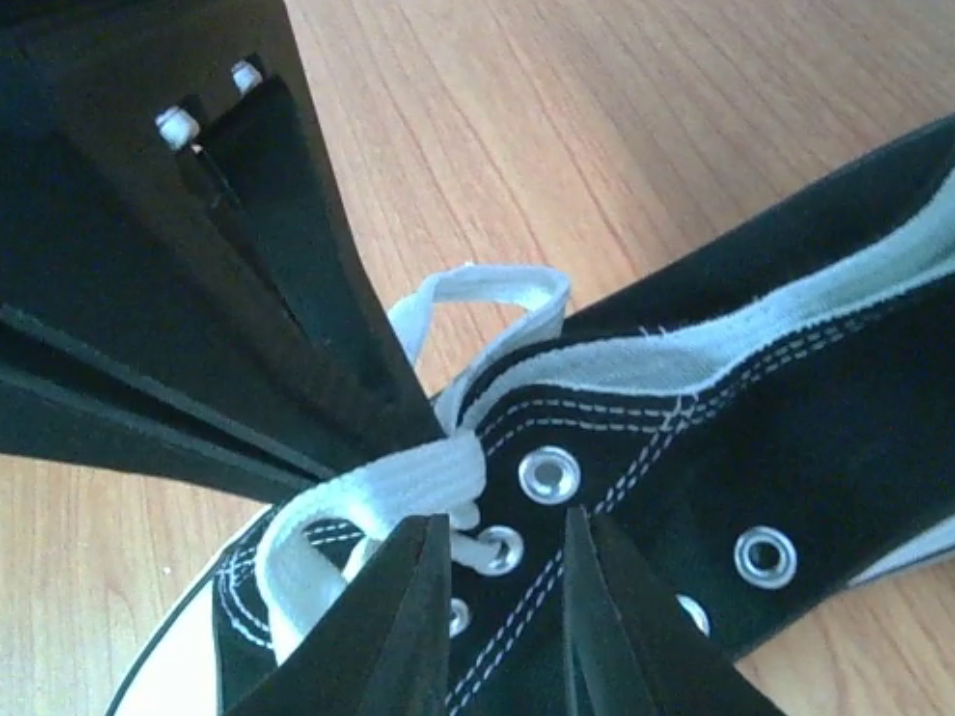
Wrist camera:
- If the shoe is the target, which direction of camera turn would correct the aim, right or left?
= right
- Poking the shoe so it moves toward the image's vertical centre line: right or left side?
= right
